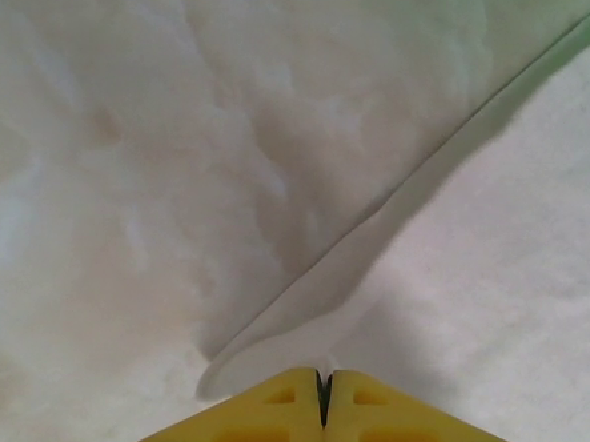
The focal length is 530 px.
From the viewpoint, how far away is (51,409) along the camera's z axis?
15.5cm

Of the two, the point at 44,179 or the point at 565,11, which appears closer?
the point at 44,179

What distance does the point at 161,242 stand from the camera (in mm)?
162

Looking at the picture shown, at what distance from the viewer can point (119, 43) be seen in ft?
0.515

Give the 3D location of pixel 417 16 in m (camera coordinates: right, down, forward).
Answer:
(0.043, -0.072, 0.182)

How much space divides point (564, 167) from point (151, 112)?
155 millimetres

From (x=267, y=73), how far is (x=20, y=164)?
0.255 ft

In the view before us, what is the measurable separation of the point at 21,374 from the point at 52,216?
46 millimetres

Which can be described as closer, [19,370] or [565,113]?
[19,370]

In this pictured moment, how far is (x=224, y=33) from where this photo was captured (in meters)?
0.165

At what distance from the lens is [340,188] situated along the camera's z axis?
176 millimetres

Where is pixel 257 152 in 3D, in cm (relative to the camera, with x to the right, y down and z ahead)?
(-1.2, -2.2, 16.9)

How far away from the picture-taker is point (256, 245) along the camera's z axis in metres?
0.169

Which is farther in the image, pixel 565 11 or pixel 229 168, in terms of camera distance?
pixel 565 11

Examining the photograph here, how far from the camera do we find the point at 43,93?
15.2 centimetres

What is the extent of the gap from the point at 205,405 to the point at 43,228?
7.2 centimetres

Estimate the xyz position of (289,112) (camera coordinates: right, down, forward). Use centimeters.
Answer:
(-0.2, -3.5, 17.1)

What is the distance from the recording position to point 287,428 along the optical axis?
0.240 ft

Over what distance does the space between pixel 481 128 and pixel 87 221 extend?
0.138 metres

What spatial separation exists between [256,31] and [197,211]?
0.060 m

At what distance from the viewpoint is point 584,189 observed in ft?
0.663
